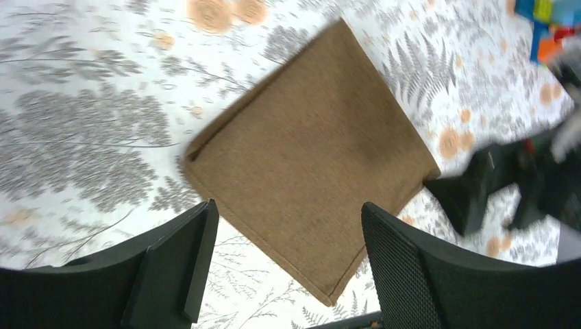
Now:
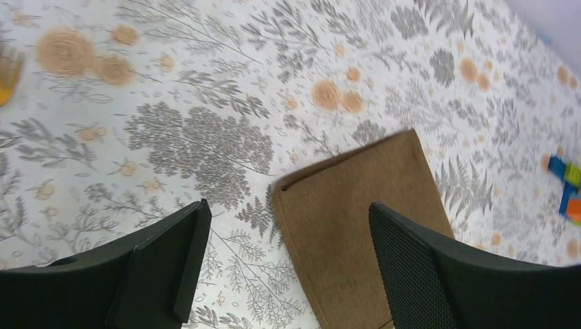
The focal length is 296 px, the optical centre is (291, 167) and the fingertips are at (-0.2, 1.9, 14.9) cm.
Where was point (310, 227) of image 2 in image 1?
[245, 186]
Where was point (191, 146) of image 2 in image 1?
[48, 148]
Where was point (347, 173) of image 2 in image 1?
[268, 108]
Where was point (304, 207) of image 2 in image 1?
[228, 169]
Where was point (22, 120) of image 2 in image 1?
out of view
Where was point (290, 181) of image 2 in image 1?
[200, 143]
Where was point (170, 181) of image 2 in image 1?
[42, 202]
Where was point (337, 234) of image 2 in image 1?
[281, 181]
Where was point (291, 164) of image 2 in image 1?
[196, 120]
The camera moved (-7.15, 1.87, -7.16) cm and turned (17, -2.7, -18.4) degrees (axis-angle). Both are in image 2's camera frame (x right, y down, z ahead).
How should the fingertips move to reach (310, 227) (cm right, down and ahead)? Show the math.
In image 1: (245, 186)
Lens distortion: small
With the camera's turn undone = (245, 186) rotated by (-17, 2.7, 18.4) degrees = (238, 262)
Parallax in x = 238 - 310 = -72 px
Pixels from centre = 238 - 291 = -53 px
Depth = (focal length * move right - pixels from centre * move ahead) / parallax = (296 * (-7.15) - (-53) * (-7.16)) / (-72) = (-2116.4 - 379.48) / (-72) = -2495.88 / (-72) = 34.7 cm
Right of the camera = (x - centre x) * depth / focal length = (310 - 291) * 34.7 / 296 = 2.2 cm
Down from the camera = (y - centre y) * depth / focal length = (227 - 167) * 34.7 / 296 = 7.0 cm
Offset = (right, down, depth) - fingertips = (2.2, 7.0, 34.7) - (-0.2, 1.9, 14.9) = (2.4, 5.1, 19.8) cm
If I closed now, would that point be between the fingertips? no
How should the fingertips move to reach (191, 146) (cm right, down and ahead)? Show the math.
In image 1: (48, 148)
Lens distortion: small
With the camera's turn undone = (48, 148) rotated by (-17, 2.7, 18.4) degrees = (77, 163)
Parallax in x = 77 - 191 = -114 px
Pixels from centre = 77 - 291 = -214 px
Depth = (focal length * move right - pixels from centre * move ahead) / parallax = (296 * (-7.15) - (-214) * (-7.16)) / (-114) = (-2116.4 - 1532.24) / (-114) = -3648.64 / (-114) = 32.0 cm
Right of the camera = (x - centre x) * depth / focal length = (191 - 291) * 32.0 / 296 = -10.8 cm
Down from the camera = (y - centre y) * depth / focal length = (146 - 167) * 32.0 / 296 = -2.3 cm
Offset = (right, down, depth) - fingertips = (-10.8, -2.3, 32.0) - (-0.2, 1.9, 14.9) = (-10.6, -4.2, 17.1) cm
If I closed now, would that point be between the fingertips? no
